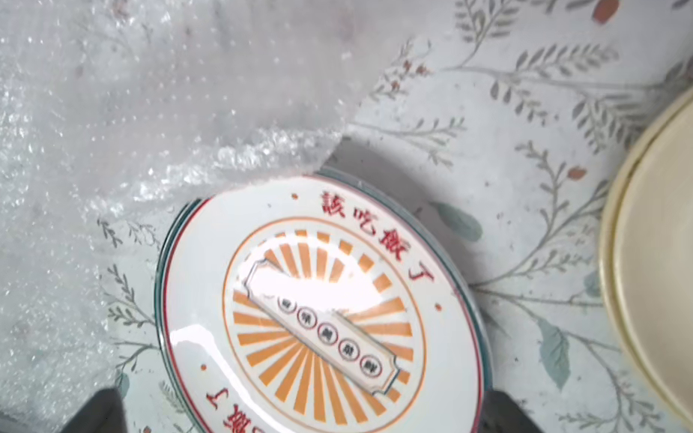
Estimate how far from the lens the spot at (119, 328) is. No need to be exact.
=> 13 in
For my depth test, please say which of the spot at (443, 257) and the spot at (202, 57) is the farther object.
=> the spot at (202, 57)
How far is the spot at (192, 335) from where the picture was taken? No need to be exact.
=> 12 in
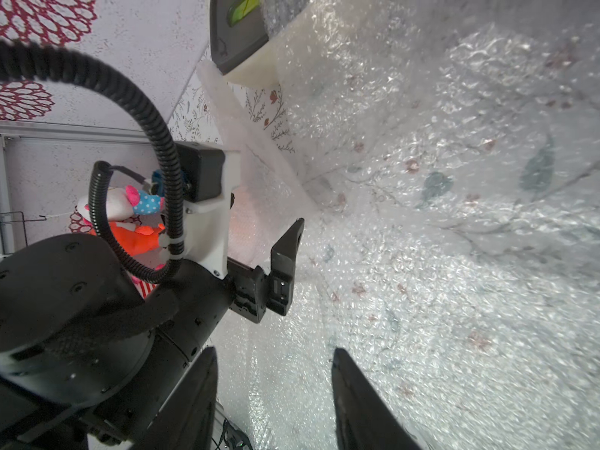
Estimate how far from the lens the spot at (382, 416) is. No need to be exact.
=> 3 in
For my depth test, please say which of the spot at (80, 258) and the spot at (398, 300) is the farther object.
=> the spot at (398, 300)
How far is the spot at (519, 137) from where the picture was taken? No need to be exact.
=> 7 in
